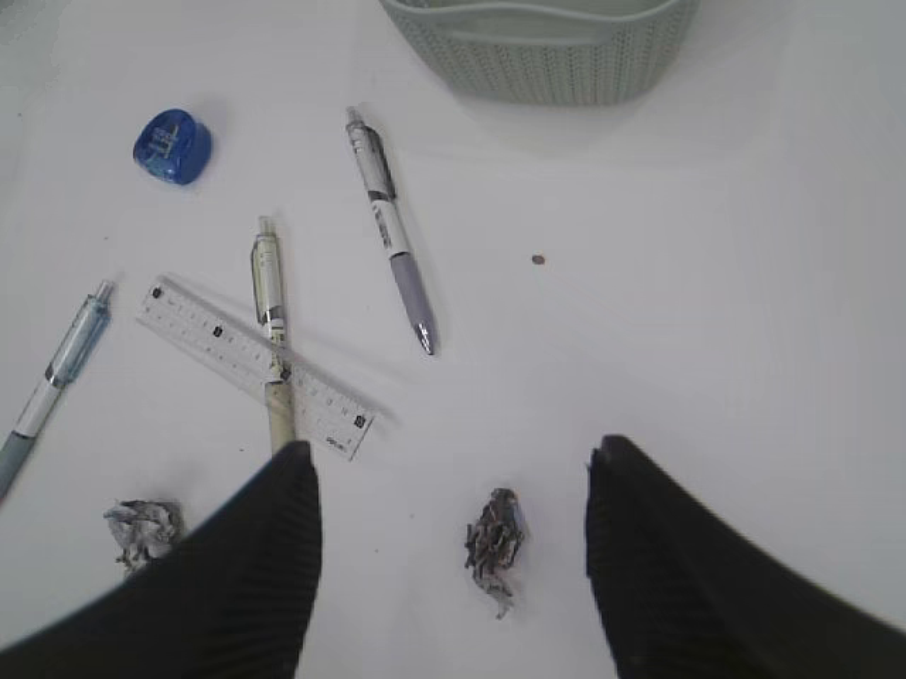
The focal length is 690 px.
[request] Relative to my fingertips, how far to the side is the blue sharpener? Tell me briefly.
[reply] Just about 0.151 m left.
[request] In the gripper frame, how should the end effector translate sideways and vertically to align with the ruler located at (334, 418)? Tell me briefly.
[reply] Go 0.053 m left and 0.114 m down.
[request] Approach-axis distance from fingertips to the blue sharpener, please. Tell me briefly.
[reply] Something like 0.303 m.
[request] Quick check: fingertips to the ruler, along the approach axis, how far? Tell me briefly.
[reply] Close to 0.189 m.
